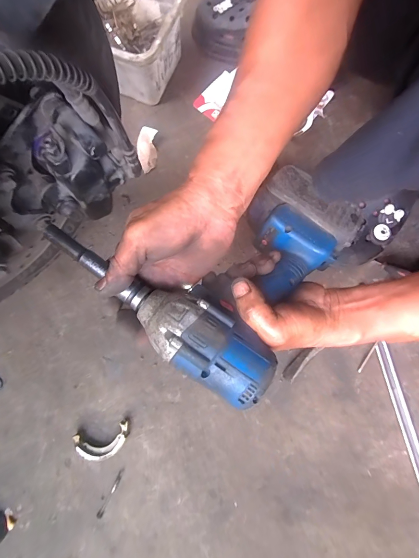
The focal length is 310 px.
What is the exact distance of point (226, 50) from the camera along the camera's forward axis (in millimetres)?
502

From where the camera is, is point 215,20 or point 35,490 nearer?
point 35,490

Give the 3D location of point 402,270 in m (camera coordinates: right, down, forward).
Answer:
(0.268, -0.012, 0.425)

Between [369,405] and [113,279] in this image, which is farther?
[369,405]

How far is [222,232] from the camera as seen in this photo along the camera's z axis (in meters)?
0.247

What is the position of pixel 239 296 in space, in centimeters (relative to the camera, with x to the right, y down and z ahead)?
(2.6, 1.5, 26.3)

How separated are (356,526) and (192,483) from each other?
215 mm

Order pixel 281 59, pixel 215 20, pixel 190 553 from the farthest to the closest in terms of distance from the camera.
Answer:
pixel 215 20 → pixel 190 553 → pixel 281 59

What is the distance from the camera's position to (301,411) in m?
0.415

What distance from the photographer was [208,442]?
1.335ft

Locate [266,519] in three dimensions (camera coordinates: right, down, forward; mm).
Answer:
(72, 306, 391)

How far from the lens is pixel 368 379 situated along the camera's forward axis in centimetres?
42.2

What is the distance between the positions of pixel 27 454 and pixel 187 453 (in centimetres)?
21.2

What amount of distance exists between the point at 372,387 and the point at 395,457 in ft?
0.302

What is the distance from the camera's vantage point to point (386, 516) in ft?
1.285

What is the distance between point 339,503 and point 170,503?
21.6cm

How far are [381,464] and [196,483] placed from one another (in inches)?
9.63

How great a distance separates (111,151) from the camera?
0.241 meters

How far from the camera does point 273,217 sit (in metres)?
0.313

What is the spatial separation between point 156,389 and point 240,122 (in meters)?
0.343

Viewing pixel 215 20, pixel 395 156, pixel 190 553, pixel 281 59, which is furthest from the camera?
pixel 215 20

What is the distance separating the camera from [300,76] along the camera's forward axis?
24.4 centimetres

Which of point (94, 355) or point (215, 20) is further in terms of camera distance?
point (215, 20)
